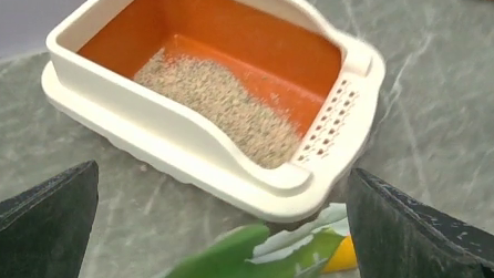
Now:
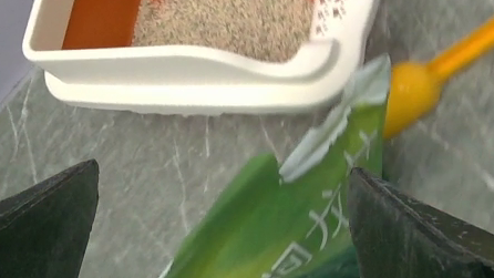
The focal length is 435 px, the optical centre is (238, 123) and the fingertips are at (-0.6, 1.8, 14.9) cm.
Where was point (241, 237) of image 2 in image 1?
out of view
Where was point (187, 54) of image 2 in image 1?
[194, 119]
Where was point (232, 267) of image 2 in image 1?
out of view
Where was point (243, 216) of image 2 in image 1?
[206, 273]
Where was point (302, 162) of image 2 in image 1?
[270, 252]
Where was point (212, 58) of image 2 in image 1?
[212, 134]
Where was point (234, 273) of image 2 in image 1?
out of view
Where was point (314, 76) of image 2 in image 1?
[281, 192]
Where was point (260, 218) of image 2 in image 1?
out of view
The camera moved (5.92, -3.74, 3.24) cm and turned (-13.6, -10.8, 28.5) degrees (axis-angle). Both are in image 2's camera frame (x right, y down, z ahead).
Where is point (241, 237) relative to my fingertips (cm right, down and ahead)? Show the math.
Same point in image 1: out of view, so can't triangulate
Depth by eye ≈ 24.8 cm
Right of the camera = (x - centre x) × depth / focal length = (241 - 238) × 24.8 / 435 = 0.2 cm
Down from the camera = (y - centre y) × depth / focal length = (237 - 123) × 24.8 / 435 = 6.5 cm
Offset = (right, down, depth) - fingertips = (0.2, 6.5, 24.8) - (-0.6, 1.8, 14.9) = (0.8, 4.7, 9.9) cm
Between the fingers? no
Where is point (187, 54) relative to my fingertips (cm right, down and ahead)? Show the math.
Same point in image 1: (194, 119)
Lens distortion: small
Without the rotation = (194, 119) rotated by (13.6, 10.8, -28.5) degrees = (251, 20)
Parallax in x = 251 - 187 = 64 px
Pixels from centre = 251 - 238 = 13 px
Depth = (focal length × move right - pixels from centre × move ahead) / parallax = (435 × 5.92 - 13 × 3.24) / 64 = (2575.2 - 42.12) / 64 = 2533.08 / 64 = 39.6 cm
Right of the camera = (x - centre x) × depth / focal length = (187 - 238) × 39.6 / 435 = -4.6 cm
Down from the camera = (y - centre y) × depth / focal length = (54 - 123) × 39.6 / 435 = -6.3 cm
Offset = (right, down, depth) - fingertips = (-4.6, -6.3, 39.6) - (-0.6, 1.8, 14.9) = (-4.0, -8.1, 24.7) cm
Between the fingers? no
